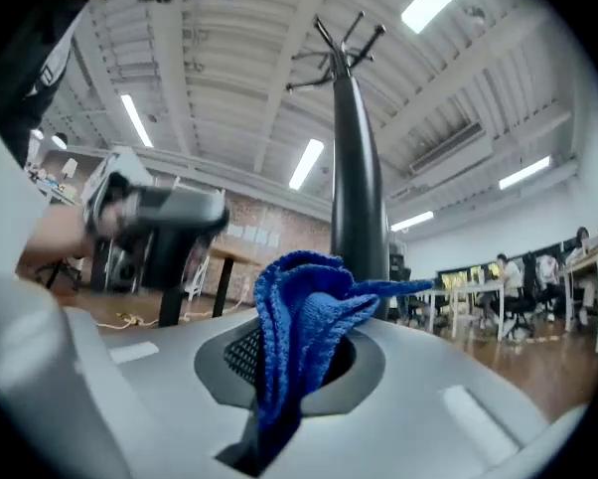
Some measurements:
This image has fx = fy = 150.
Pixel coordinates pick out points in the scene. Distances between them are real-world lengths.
Measured point to point, the point at (281, 243) and the point at (374, 136) are 2.80 meters apart.
From the viewpoint of this photo, the point at (374, 136) is 2.00 meters away.
The actual distance between the point at (403, 169) and the point at (258, 250) is close to 3.49 meters.
The distance of the point at (208, 289) from the point at (324, 230) is about 3.05 meters.
The distance from the camera to the point at (208, 289) is 2.67 meters.
The range from the camera to the point at (403, 169) is 2.51 meters.
The nearer to the camera, of the point at (258, 250) and the point at (324, 230), is the point at (258, 250).
